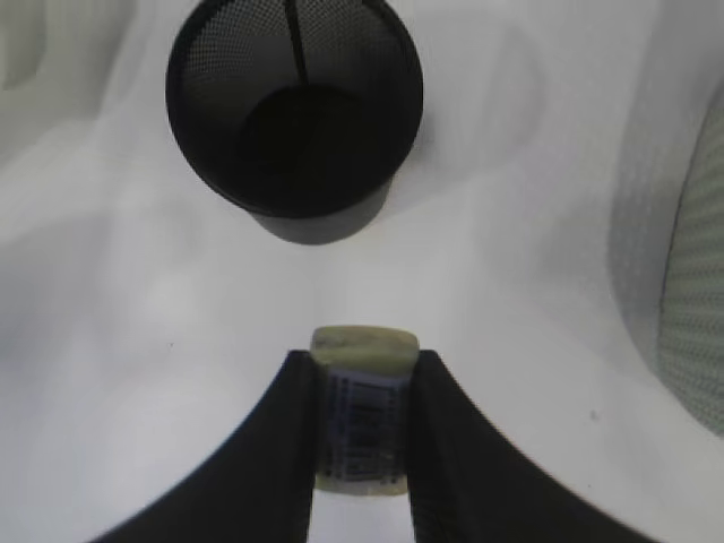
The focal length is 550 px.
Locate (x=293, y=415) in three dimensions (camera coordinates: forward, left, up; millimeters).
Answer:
(89, 11, -26)

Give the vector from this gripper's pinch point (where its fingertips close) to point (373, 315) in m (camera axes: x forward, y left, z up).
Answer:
(0.149, -0.006, -0.006)

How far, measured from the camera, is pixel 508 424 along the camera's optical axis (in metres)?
0.266

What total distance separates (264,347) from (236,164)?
0.291ft

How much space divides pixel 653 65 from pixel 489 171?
0.317 feet

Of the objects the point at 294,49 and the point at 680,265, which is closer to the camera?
the point at 294,49

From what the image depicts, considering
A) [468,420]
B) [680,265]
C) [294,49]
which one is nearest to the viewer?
[468,420]

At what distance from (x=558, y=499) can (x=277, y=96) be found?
0.770ft

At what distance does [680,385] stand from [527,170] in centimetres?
11.8

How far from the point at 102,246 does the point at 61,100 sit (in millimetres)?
76

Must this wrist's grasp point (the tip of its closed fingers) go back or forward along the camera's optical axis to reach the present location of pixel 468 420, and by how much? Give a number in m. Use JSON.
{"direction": "back", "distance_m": 0.034}

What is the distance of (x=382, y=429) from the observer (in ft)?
0.347

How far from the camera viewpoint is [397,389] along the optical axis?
0.104 m

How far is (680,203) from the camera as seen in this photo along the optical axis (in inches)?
10.75

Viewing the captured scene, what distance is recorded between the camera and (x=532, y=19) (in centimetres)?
27.8

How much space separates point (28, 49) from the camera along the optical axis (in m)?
0.278

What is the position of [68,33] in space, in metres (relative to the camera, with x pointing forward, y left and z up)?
(0.279, 0.148, 0.108)

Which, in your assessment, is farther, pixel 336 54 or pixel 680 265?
pixel 680 265

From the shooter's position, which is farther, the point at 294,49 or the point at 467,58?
the point at 467,58

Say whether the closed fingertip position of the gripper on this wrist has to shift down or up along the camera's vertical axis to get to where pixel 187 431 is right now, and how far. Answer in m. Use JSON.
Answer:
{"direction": "down", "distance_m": 0.061}

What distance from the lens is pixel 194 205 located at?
273 mm

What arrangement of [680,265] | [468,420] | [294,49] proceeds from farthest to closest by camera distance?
1. [680,265]
2. [294,49]
3. [468,420]

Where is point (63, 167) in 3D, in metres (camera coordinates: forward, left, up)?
(0.275, 0.148, 0.041)

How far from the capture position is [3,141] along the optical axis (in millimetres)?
276

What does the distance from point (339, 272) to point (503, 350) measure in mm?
88

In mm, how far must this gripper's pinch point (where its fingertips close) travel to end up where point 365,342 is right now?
13

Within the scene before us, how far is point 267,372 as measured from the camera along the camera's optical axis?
268mm
